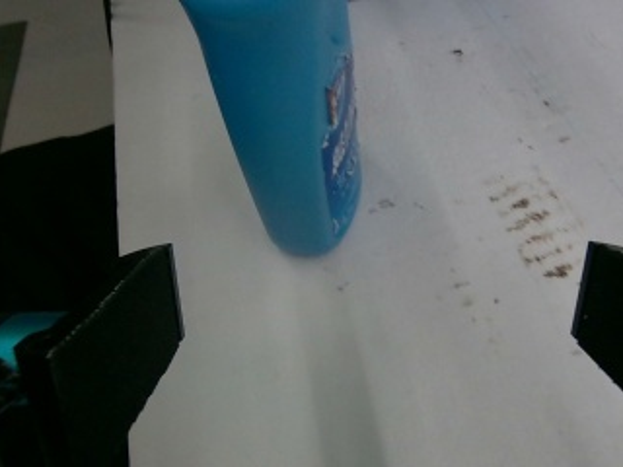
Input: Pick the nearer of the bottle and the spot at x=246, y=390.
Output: The bottle
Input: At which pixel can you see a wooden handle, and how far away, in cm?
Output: I can't see the wooden handle here.
